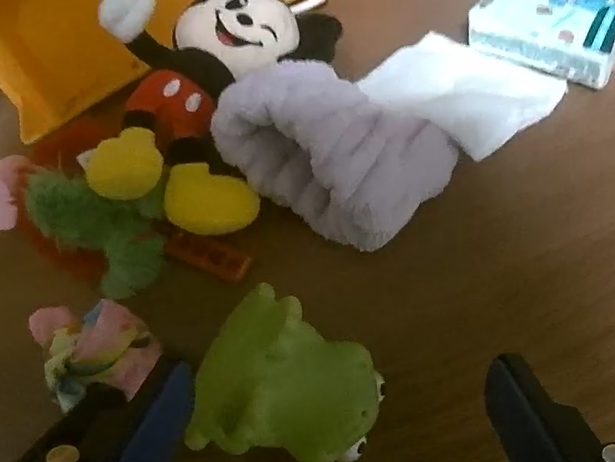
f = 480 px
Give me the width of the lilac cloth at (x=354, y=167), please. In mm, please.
approximately 50 millimeters
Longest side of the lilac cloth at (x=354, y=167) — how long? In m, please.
approximately 0.079 meters
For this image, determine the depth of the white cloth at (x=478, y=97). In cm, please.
approximately 18.3 centimeters
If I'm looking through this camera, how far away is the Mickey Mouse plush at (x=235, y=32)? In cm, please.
approximately 19.9 centimeters
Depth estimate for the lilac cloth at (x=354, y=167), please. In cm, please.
approximately 14.2 centimeters
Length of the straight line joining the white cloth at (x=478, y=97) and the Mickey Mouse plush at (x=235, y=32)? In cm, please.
approximately 11.1 centimeters
